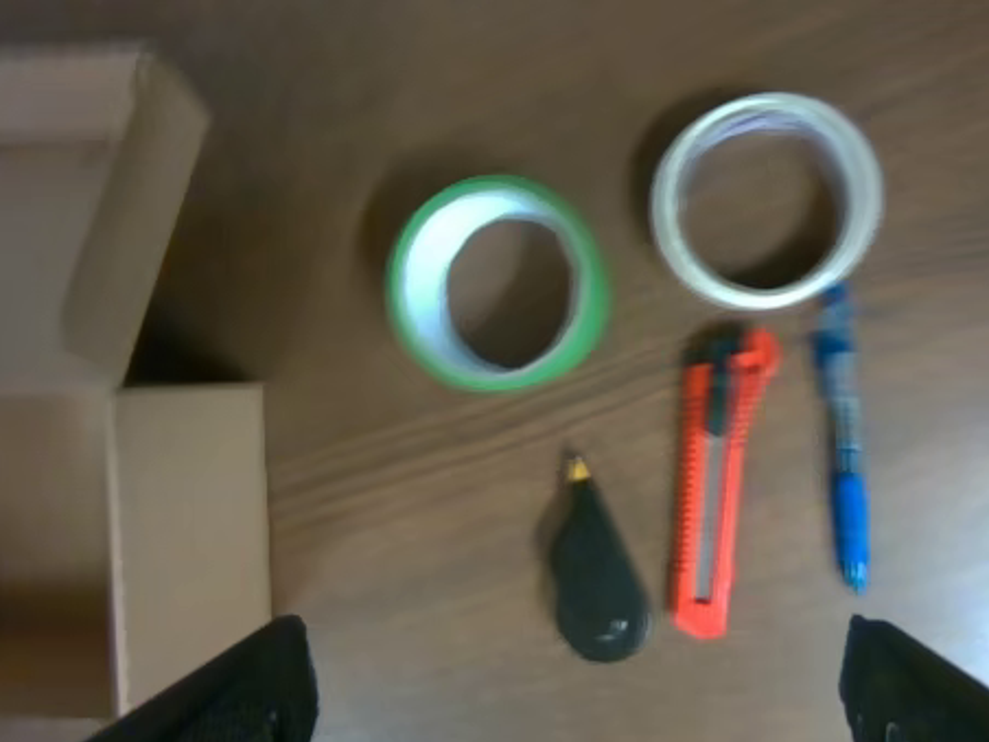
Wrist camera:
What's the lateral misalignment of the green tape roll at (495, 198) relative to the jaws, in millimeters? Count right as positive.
-40

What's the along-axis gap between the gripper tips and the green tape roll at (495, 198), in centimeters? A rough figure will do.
24

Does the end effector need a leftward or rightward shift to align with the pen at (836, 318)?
right

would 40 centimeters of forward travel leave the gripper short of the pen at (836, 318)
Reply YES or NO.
NO

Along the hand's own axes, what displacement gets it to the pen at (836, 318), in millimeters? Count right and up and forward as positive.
(114, -33, 238)

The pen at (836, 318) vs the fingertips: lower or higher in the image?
higher

